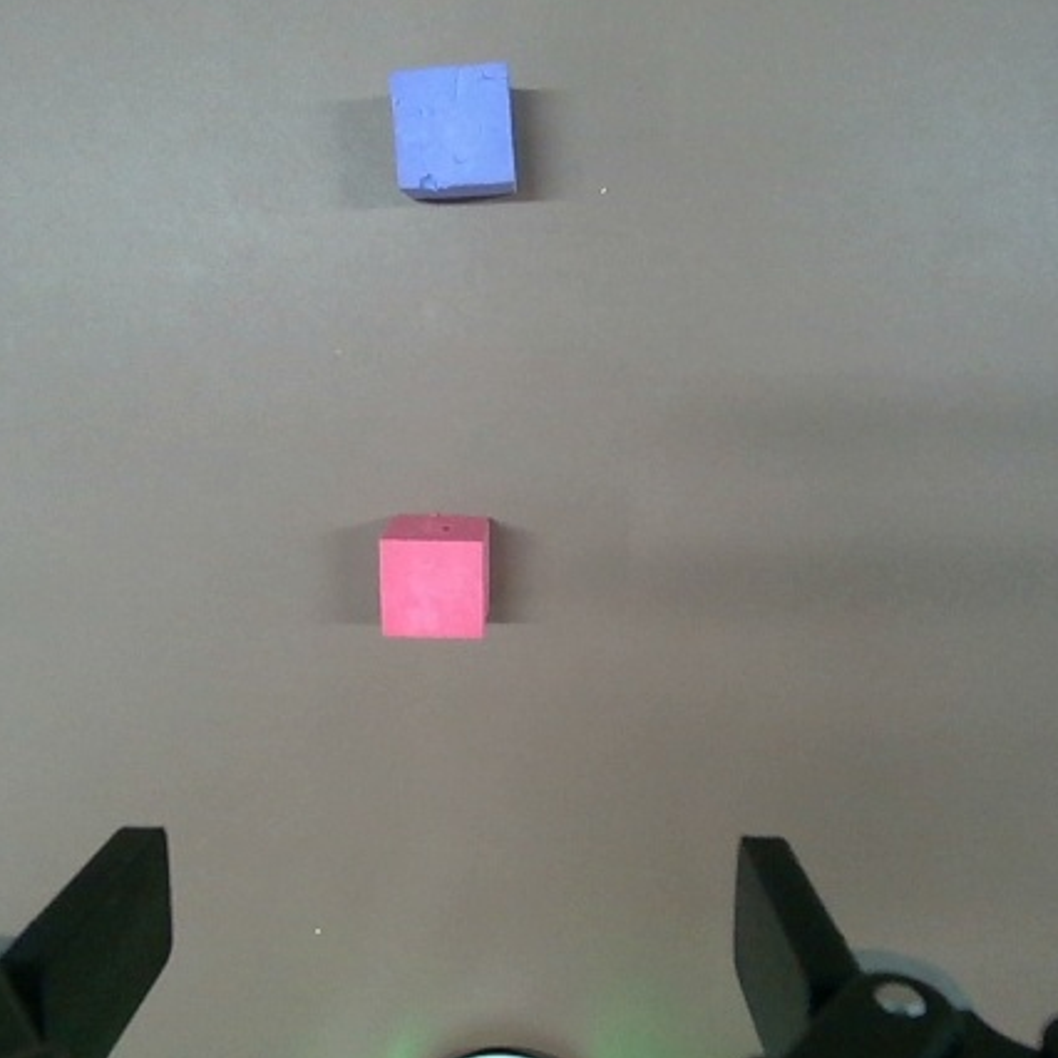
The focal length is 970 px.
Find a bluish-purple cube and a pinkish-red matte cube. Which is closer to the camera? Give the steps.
Bluish-purple cube: at (448, 108), depth: about 49.5 cm
Pinkish-red matte cube: at (433, 555), depth: about 55.0 cm
Compare the depths: 49.5 < 55.0
Answer: bluish-purple cube
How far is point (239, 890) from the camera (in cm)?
67.2
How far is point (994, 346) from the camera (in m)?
0.571
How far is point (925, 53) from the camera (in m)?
0.535
